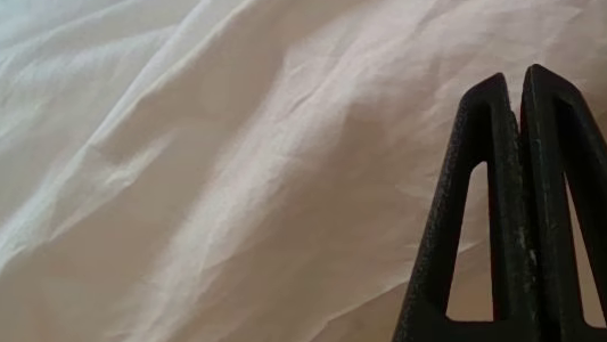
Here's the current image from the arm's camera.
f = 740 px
how much farther is the point at (54,0) compared to the point at (169,67)
Answer:
11.9 centimetres.
Which has more distance from the camera: the point at (21,188) or the point at (433,89)?
Answer:
The point at (21,188).
Tell me whether the point at (296,117) is closer to the camera than the point at (524,56).
Answer:
Nope.
Tell me how far into the scene the point at (452,48) sits, measured from the camera.
Answer:
23.4 centimetres.
Straight-line distance, the point at (524,56) to the point at (54,0)?
Answer:
27.7 centimetres.
Kindly provide the distance between the point at (169,67) and the point at (296,117).
Answer:
6.2 centimetres.
